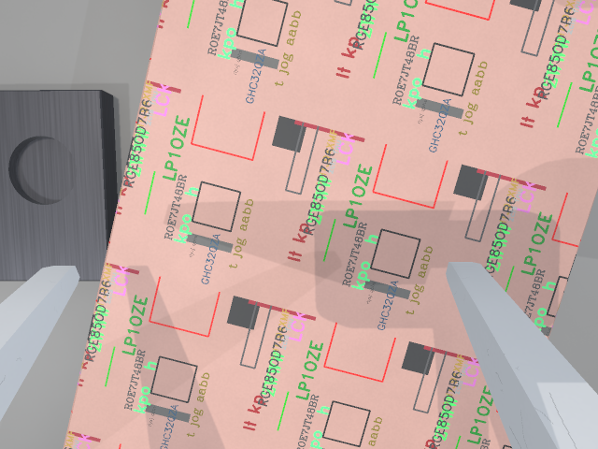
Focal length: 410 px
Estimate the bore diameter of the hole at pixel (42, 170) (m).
around 0.027 m

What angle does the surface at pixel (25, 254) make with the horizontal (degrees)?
around 0 degrees

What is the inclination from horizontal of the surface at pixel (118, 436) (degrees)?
around 0 degrees

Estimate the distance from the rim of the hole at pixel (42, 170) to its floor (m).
around 0.004 m

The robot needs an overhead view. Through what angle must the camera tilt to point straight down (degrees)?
around 5 degrees

